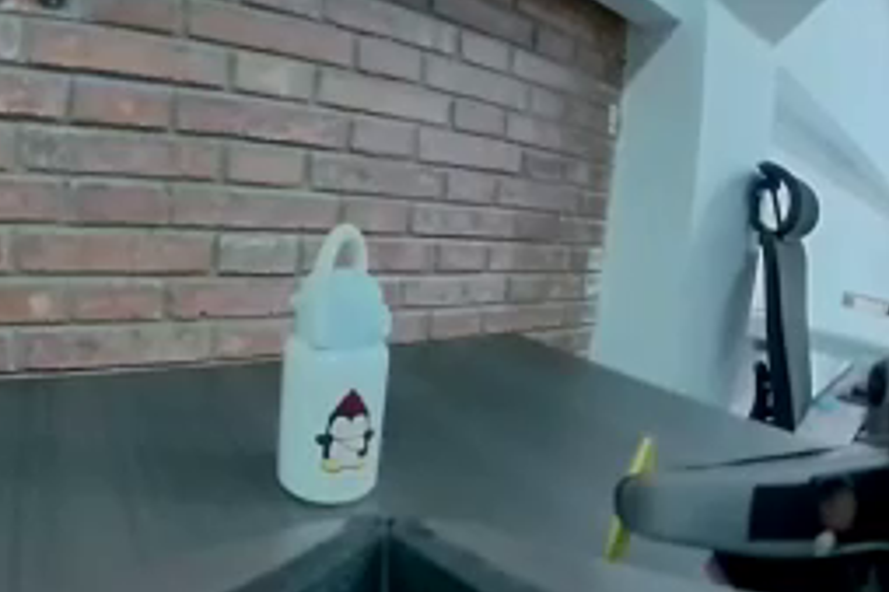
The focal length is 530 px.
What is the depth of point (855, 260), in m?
2.602
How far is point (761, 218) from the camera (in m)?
1.079
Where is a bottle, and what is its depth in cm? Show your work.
Location: (341, 320)
Opposite edges: (286, 361), (387, 367)
Apparent size = sqrt((387 - 286)**2 + (367 - 361)**2) = 101 px
Actual size ~ 7.7 cm
Depth = focal length * actual size / apparent size = 530 * 7.7 / 101 = 40.4 cm
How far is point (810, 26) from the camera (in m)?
1.339
